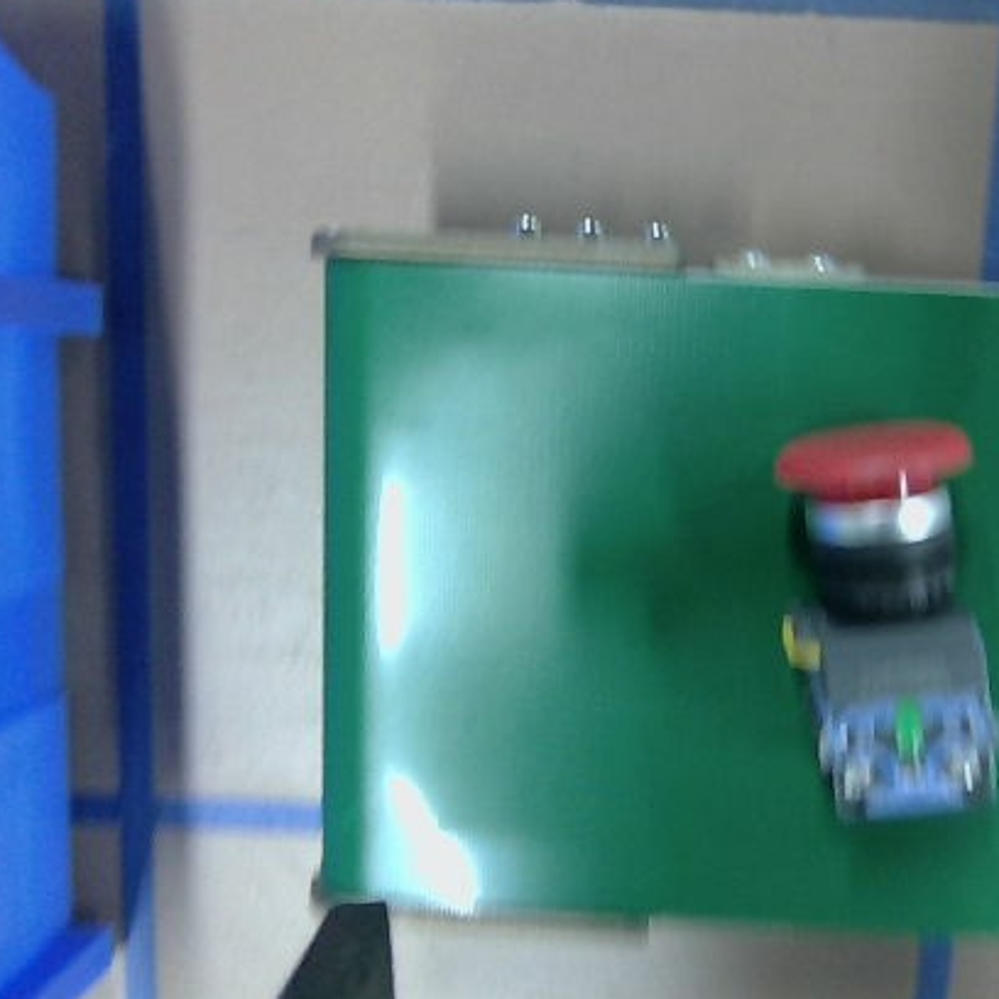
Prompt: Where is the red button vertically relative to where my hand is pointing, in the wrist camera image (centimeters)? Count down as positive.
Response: -6.1

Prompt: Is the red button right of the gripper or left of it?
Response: right

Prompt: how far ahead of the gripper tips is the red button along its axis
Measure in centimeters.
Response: 8.8

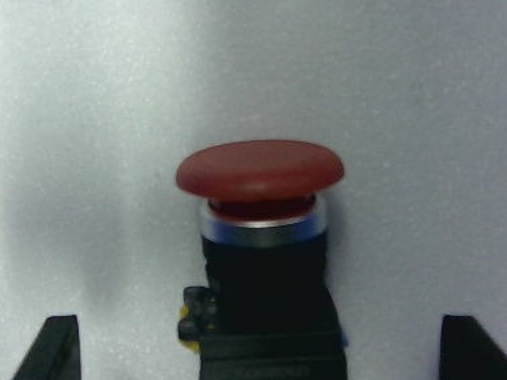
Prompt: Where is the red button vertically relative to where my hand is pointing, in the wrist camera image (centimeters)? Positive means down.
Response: -4.7

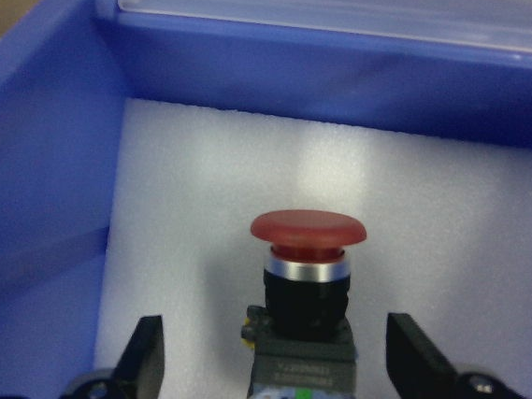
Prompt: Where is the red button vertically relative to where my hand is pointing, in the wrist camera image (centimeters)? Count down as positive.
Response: -4.0

